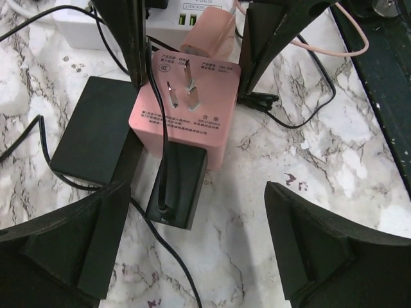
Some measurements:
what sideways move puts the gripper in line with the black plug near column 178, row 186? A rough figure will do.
left by 1 cm
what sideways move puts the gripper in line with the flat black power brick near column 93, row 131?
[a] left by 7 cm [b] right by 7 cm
a
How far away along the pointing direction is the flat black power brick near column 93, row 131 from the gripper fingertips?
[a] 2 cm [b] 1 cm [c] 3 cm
c
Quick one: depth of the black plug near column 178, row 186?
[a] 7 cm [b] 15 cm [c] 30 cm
b
